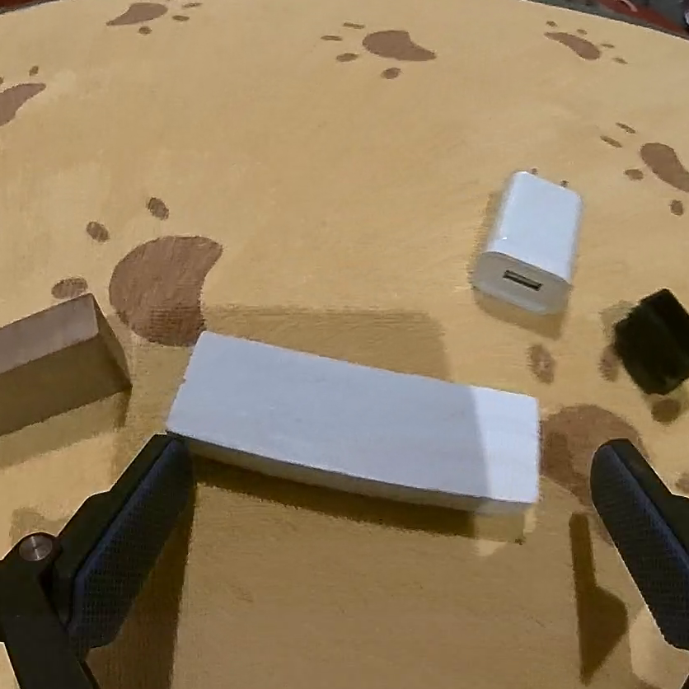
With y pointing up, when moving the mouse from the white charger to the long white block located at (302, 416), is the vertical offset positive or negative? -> negative
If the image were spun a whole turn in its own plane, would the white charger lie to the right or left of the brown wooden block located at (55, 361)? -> right
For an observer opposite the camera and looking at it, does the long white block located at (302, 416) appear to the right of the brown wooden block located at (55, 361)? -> no
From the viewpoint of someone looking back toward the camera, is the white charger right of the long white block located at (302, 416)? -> no
